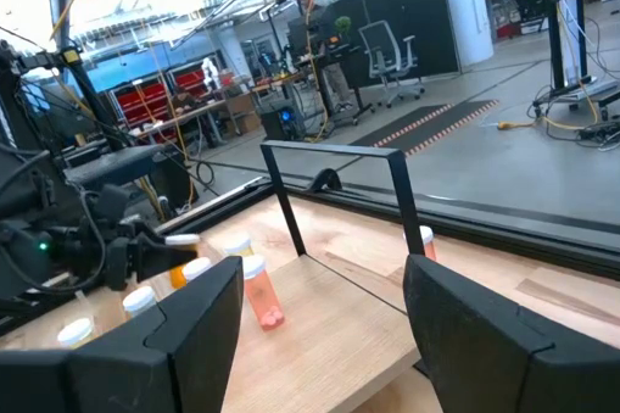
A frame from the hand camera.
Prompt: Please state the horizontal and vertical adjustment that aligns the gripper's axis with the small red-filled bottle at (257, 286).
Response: left 1.3 inches, down 5.3 inches

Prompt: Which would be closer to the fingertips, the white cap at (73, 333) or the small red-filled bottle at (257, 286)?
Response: small red-filled bottle

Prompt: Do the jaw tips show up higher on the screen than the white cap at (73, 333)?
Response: yes

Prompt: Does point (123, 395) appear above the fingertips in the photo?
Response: no

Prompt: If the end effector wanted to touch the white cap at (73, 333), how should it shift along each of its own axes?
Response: left 7.9 inches, down 7.0 inches, forward 7.5 inches

